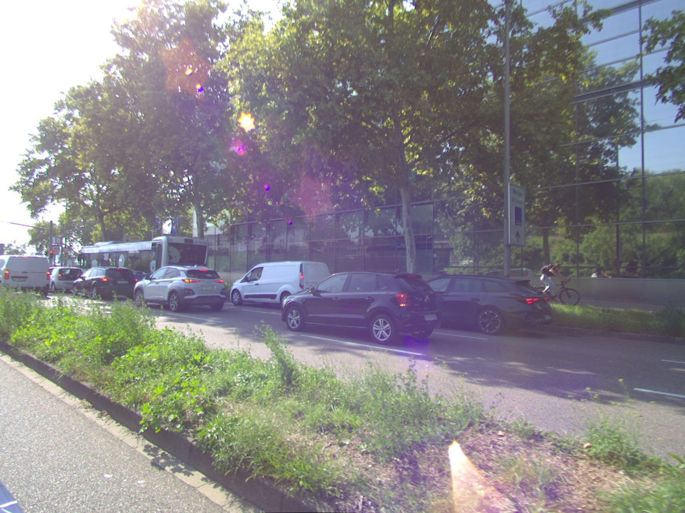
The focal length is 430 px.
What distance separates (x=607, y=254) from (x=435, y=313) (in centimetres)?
1608

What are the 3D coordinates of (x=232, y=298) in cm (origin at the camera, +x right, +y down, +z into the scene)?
(-458, 167, 1739)

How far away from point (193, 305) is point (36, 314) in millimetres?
5352

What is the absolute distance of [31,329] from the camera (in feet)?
21.8

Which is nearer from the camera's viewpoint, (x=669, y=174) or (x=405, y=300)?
(x=405, y=300)

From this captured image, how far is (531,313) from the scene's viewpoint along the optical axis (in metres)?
10.0

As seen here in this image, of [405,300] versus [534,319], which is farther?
[534,319]

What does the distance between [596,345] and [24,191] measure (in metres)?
39.0

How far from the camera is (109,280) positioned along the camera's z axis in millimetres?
18151

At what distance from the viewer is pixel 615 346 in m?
9.23

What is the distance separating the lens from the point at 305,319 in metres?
9.81

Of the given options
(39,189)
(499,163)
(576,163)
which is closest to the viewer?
(499,163)

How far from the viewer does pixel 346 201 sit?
21888mm

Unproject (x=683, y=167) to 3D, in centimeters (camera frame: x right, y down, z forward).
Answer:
(1427, -363, 1902)

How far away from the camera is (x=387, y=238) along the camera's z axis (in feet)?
93.1

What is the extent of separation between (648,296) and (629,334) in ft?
35.9

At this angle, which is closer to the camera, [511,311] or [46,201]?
[511,311]

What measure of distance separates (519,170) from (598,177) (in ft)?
42.7

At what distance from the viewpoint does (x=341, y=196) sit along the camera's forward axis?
2168cm

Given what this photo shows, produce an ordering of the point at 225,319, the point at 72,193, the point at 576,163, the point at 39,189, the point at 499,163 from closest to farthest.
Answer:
the point at 225,319 < the point at 499,163 < the point at 576,163 < the point at 72,193 < the point at 39,189

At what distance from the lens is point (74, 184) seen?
30930 millimetres

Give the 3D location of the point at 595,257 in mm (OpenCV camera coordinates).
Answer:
(11788, 34, 20912)

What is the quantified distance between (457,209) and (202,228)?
1881 centimetres
